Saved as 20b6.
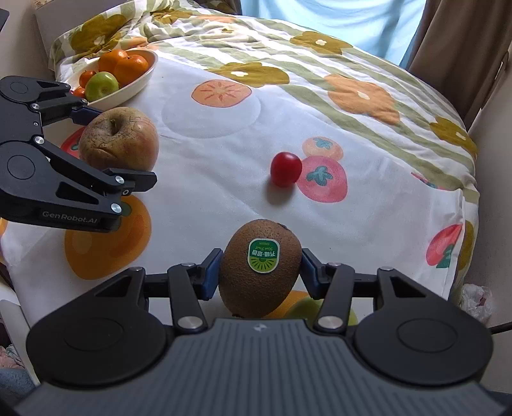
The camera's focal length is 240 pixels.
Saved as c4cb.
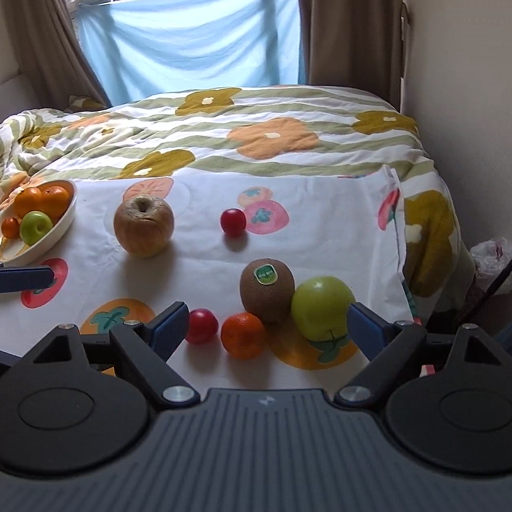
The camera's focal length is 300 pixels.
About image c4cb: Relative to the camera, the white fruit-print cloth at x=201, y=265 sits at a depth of 32 cm.
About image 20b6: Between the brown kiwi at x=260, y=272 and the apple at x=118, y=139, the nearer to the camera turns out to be the brown kiwi.
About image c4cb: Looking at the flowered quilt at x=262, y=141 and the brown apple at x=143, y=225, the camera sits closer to the brown apple.
